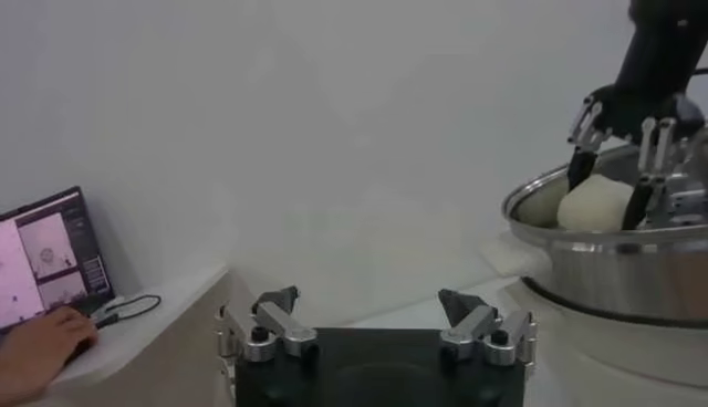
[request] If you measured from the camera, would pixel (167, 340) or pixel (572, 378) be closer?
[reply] Pixel (572, 378)
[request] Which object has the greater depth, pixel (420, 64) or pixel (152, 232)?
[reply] Pixel (152, 232)
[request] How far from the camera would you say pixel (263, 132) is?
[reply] 0.702 meters
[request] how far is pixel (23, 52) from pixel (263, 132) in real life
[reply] 0.510 meters
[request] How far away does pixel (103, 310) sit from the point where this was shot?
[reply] 0.677 meters
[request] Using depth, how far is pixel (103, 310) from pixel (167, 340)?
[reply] 0.174 meters
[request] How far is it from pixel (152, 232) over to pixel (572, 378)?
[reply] 0.771 meters
